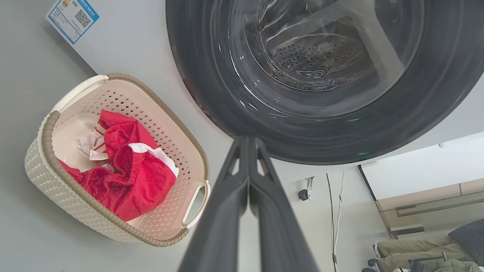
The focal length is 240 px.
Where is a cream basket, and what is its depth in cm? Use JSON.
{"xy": [115, 92], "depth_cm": 42.9}
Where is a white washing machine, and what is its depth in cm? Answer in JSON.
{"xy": [350, 38], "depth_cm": 38.9}
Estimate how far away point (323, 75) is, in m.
0.432
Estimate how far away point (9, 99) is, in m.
0.372
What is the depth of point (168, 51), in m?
0.423
